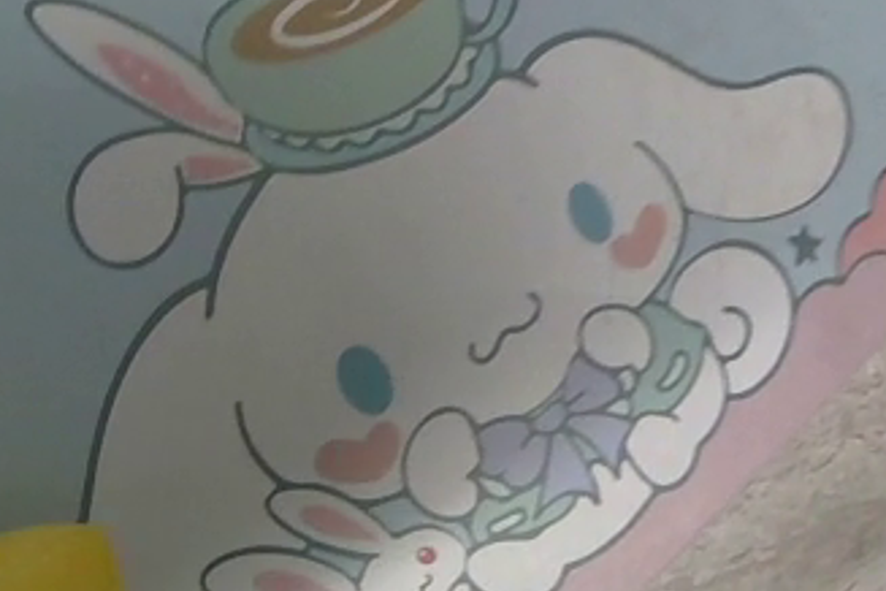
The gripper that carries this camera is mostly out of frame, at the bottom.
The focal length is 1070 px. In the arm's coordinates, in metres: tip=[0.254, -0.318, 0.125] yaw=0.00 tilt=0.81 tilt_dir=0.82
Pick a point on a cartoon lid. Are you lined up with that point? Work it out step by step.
Cartoon lid: pixel (272, 77)
Spot straight below the gripper: (442, 514)
Offset right in the picture ≈ -0.022 m
Offset up in the picture ≈ 0.047 m
Picture right, in the arm's axes = (cos(yaw), sin(yaw)) = (cos(0.00), sin(0.00)) = (1.000, 0.000)
Picture up, in the arm's axes = (-sin(yaw), cos(yaw)) = (0.000, 1.000)
Move = offset right * picture right + offset up * picture up = -0.022 * (1.000, 0.000) + 0.047 * (0.000, 1.000) = (-0.022, 0.047) m
Target = tip + move = (0.254, -0.318) + (-0.022, 0.047) = (0.232, -0.271) m
Length of the move = sqrt((-0.022)^2 + 0.047^2) = 0.052 m
Lined up (within 0.02 m)? 0.052 >= 0.02, so no
